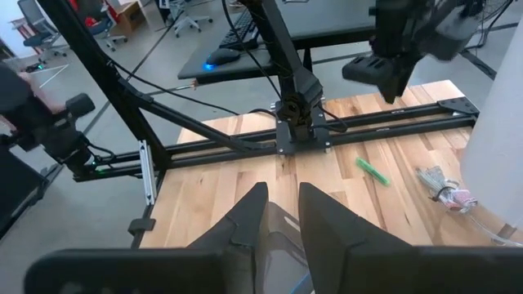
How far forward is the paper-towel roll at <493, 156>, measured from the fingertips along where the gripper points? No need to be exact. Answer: 0.14 m
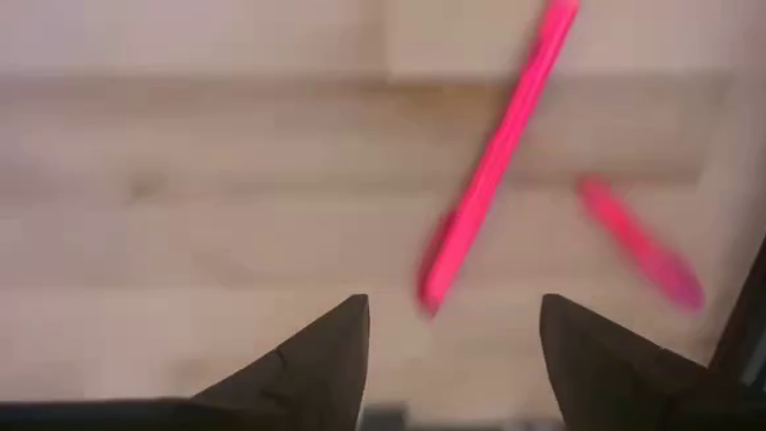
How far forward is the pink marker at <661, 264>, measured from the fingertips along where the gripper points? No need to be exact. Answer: 0.08 m
